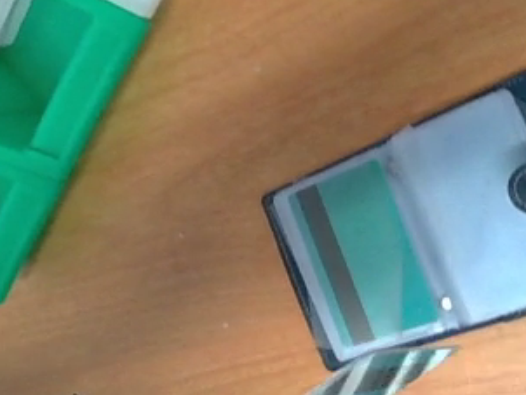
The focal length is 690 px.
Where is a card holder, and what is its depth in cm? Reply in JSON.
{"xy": [462, 225], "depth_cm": 31.9}
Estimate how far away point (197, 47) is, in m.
0.399
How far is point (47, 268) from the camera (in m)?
0.494
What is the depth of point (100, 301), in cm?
46.9
